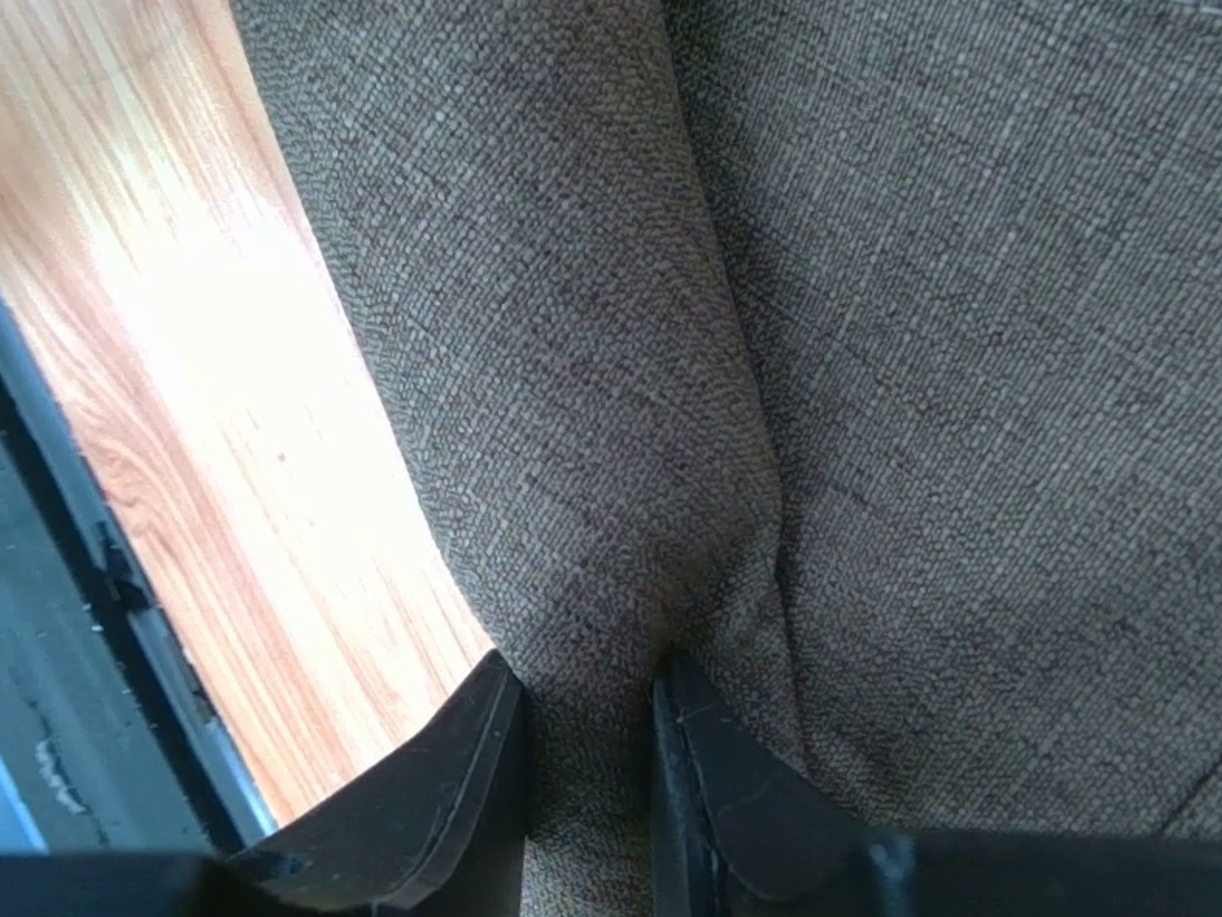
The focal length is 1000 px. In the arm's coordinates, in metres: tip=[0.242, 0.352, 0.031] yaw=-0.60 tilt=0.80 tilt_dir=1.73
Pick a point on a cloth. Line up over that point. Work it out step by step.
Cloth: pixel (974, 343)
Spot straight below the gripper: (648, 629)
Gap right in the image ≈ 0.047 m
Gap up in the image ≈ 0.049 m
Image right, in the arm's axes = (cos(yaw), sin(yaw)) = (cos(-0.60), sin(-0.60)) = (0.825, -0.565)
Image up, in the arm's axes = (-sin(yaw), cos(yaw)) = (0.565, 0.825)
Move = gap right × image right + gap up × image up = 0.047 × (0.825, -0.565) + 0.049 × (0.565, 0.825) = (0.066, 0.014) m
Target = tip + move = (0.242, 0.352) + (0.066, 0.014) = (0.308, 0.366) m
Distance to move = √(0.066² + 0.014²) = 0.067 m
Lined up before moving (within 0.02 m)? 0.067 ≥ 0.02, so no
